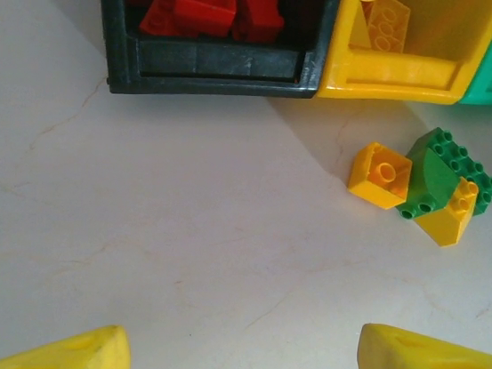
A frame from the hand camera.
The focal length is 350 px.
Which half of the photo should I crop off to keep the orange lego at [381, 172], left or right? Answer: left
The orange lego at [381, 172] gets reached by a sideways scan starting at the image centre if the scan goes which way, left or right? Answer: right
